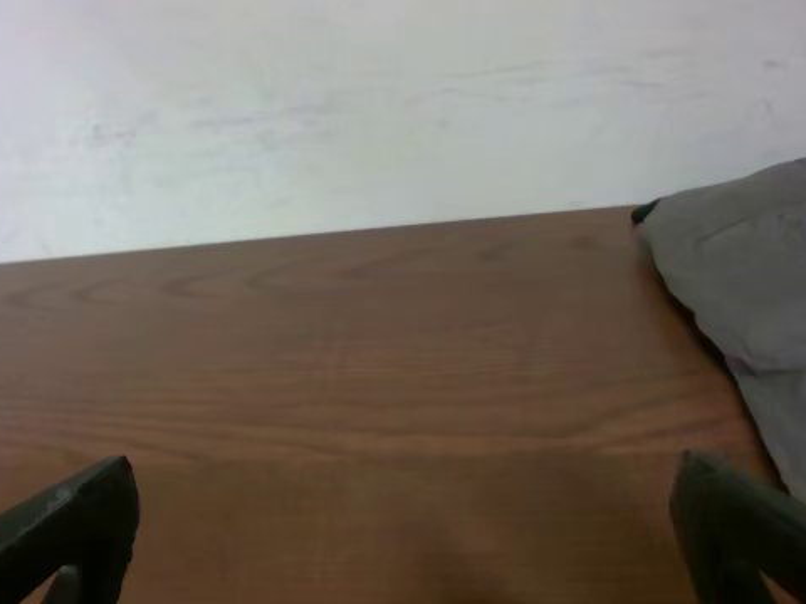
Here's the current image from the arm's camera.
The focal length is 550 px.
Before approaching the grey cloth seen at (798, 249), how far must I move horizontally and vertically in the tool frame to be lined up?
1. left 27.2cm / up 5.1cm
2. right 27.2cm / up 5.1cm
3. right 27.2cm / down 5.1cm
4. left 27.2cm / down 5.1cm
3
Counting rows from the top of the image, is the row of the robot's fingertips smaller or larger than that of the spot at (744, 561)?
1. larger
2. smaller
2
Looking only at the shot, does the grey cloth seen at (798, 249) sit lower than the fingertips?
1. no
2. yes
1
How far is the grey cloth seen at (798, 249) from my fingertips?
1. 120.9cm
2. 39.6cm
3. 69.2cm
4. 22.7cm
2
